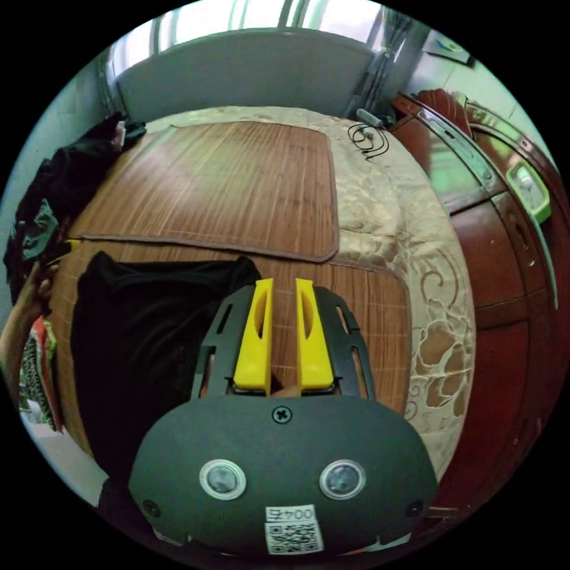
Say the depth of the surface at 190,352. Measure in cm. Estimated at 31.0 centimetres.
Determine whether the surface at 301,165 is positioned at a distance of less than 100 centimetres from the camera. yes
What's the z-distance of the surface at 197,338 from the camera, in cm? Around 31.7 centimetres.
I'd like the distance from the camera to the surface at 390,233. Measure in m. About 0.468 metres.
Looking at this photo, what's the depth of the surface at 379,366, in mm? Somewhere near 355 millimetres.
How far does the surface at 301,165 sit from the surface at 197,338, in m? About 0.659 metres, straight-line.
